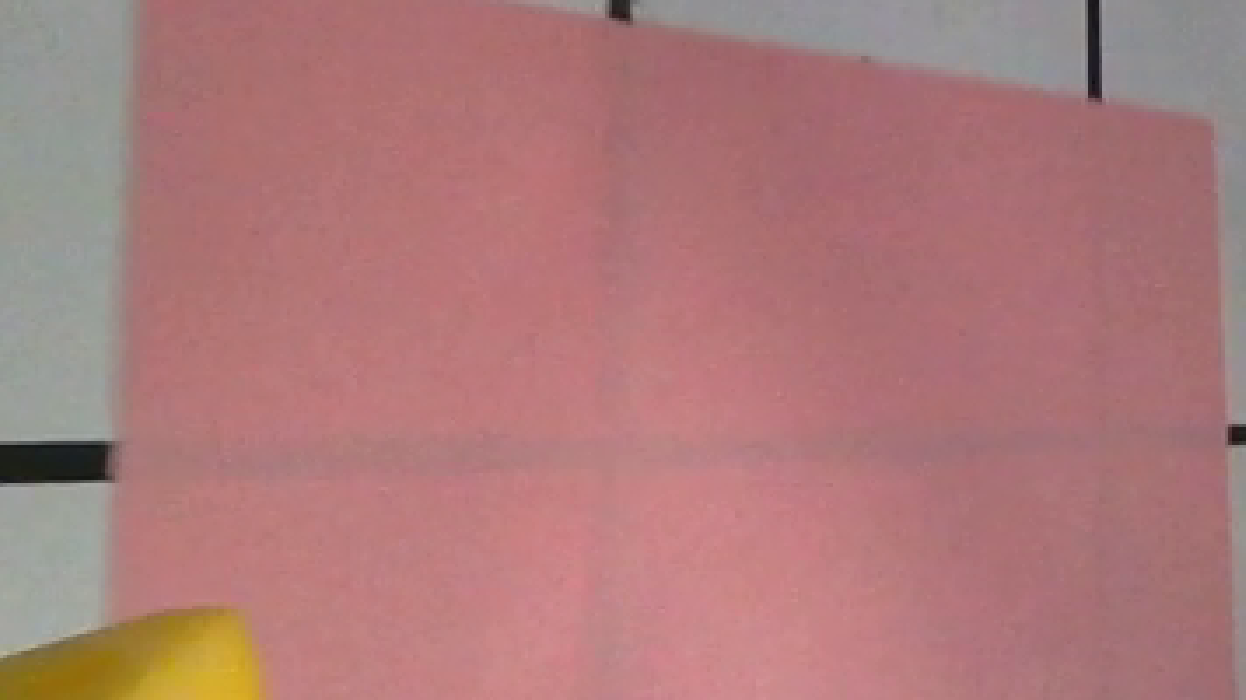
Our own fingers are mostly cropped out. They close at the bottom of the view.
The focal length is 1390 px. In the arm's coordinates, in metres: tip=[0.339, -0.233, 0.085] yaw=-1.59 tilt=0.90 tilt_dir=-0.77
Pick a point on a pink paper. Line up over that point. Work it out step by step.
Pink paper: at (680, 432)
Spot straight below the gripper: (323, 571)
Gap right in the picture ≈ 0.048 m
Gap up in the picture ≈ 0.014 m
Picture right, in the arm's axes = (cos(yaw), sin(yaw)) = (cos(-1.59), sin(-1.59)) = (-0.019, -1.000)
Picture up, in the arm's axes = (-sin(yaw), cos(yaw)) = (1.000, -0.019)
Move = gap right × picture right + gap up × picture up = 0.048 × (-0.019, -1.000) + 0.014 × (1.000, -0.019) = (0.013, -0.048) m
Goal = tip + move = (0.339, -0.233) + (0.013, -0.048) = (0.352, -0.281) m
Length of the move = √(0.013² + (-0.048)²) = 0.050 m
Lined up already (within 0.02 m)? 0.050 ≥ 0.02, so no
